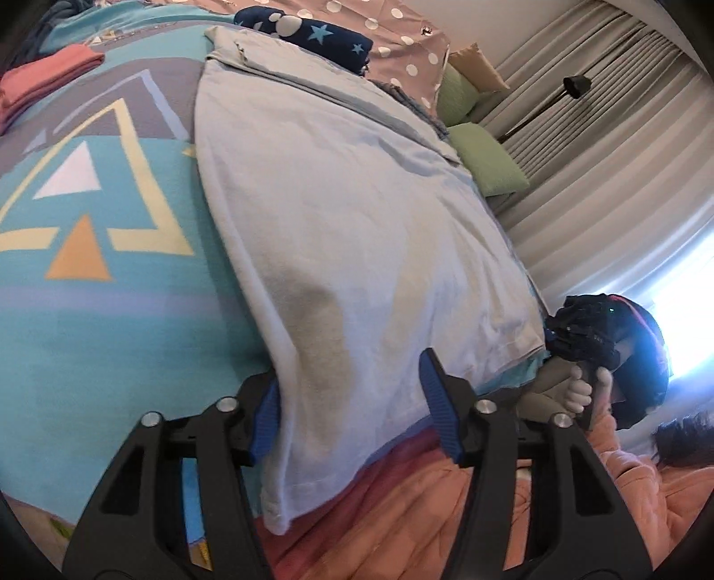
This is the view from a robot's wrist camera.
i need the depth for the spot at pixel 450,327
[centimetres] -> 18.9 cm
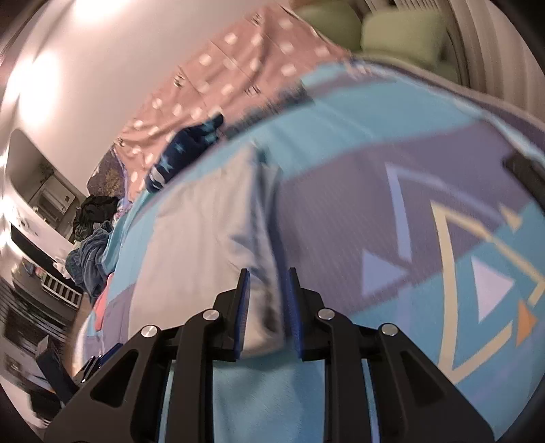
i need the depth for the spot at pixel 337,72
[centimetres] -> 50.4 cm
